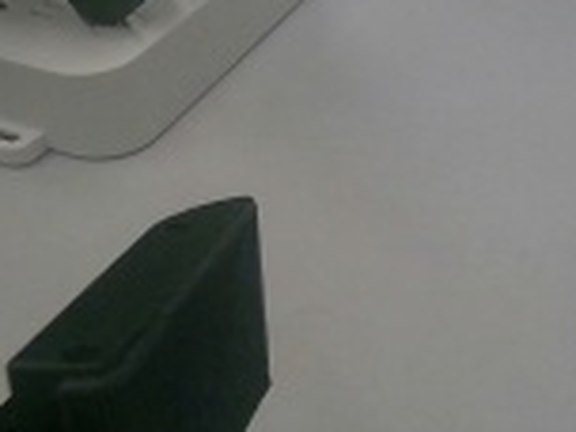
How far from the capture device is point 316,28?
12.57 inches

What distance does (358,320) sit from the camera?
0.697ft

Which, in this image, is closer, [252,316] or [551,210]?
[252,316]

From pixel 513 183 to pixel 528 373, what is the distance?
0.072 metres

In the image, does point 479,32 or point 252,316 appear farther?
point 479,32

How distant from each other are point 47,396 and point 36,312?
15.6 centimetres

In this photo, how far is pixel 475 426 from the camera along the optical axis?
18.7 centimetres

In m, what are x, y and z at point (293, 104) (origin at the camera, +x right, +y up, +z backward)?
(0.003, 0.038, -0.283)

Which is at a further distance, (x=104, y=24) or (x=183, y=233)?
(x=104, y=24)

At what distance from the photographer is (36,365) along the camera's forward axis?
0.234 feet

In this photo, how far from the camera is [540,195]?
245mm

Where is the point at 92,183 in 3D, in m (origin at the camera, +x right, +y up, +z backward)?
(-0.055, 0.010, -0.257)

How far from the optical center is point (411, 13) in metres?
0.328

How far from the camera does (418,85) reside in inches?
11.43

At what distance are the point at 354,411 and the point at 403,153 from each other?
0.097 meters

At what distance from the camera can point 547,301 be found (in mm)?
213

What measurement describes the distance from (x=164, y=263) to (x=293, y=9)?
258 millimetres

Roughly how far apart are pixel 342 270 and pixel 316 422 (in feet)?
0.155

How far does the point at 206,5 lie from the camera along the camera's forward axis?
0.278 m

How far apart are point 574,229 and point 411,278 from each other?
0.174ft

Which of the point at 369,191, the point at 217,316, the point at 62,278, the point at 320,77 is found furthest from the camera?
the point at 320,77

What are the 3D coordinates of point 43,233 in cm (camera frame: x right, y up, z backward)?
(-6.4, -0.4, -24.2)

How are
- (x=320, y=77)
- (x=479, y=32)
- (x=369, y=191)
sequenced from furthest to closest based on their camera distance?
(x=479, y=32), (x=320, y=77), (x=369, y=191)
